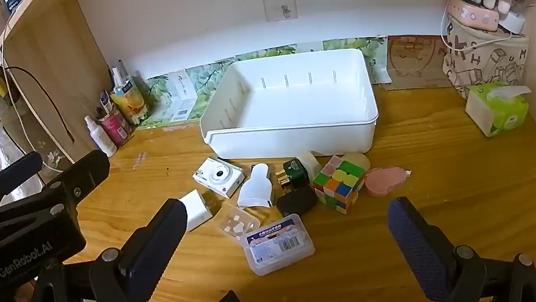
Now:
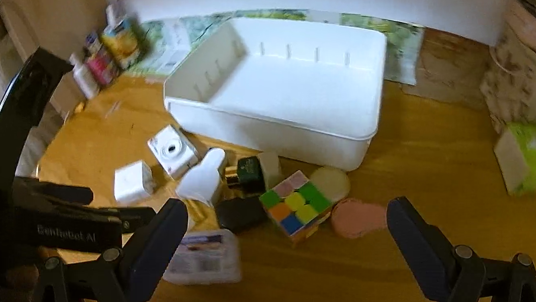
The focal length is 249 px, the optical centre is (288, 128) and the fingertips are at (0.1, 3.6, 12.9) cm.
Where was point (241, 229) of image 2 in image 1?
[301, 214]
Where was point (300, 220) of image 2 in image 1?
[348, 185]
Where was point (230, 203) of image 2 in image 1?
[286, 197]
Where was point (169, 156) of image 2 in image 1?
[219, 180]
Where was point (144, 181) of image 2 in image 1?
[204, 205]
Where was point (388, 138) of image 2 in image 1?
[384, 124]
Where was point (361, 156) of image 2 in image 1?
[371, 138]
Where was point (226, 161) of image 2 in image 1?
[270, 171]
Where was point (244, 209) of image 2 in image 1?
[299, 197]
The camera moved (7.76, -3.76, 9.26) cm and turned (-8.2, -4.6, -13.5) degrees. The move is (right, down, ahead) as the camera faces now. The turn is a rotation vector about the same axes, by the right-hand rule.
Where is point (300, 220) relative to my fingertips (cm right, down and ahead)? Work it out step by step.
Same point in image 1: (348, 185)
Lens distortion: small
Corrected for the turn = (348, 185) rotated by (8.2, 4.6, 13.5) degrees = (357, 164)
Disparity in x = 357 − 300 = 57 px
Pixels from centre = 357 − 288 = 69 px
Depth = (focal length × move right − pixels from centre × move ahead) / disparity = (249 × 7.76 − 69 × 9.26) / 57 = (1932.24 − 638.94) / 57 = 1293.3 / 57 = 22.7 cm
Right of the camera ≈ 1.2 cm
Down from the camera ≈ 8.8 cm
Offset = (right, down, depth) − fingertips = (1.2, 8.8, 22.7) − (0.1, 3.6, 12.9) = (1.1, 5.2, 9.8) cm
If I closed now, would that point be between the fingertips? no
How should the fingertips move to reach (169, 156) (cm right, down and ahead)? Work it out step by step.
Same point in image 1: (219, 180)
Lens distortion: too large to triangulate
Depth ≈ 32.8 cm
Right of the camera ≈ -17.2 cm
Down from the camera ≈ 4.0 cm
Offset = (right, down, depth) − fingertips = (-17.2, 4.0, 32.8) − (0.1, 3.6, 12.9) = (-17.3, 0.4, 19.9) cm
If I closed now, would that point be between the fingertips? no
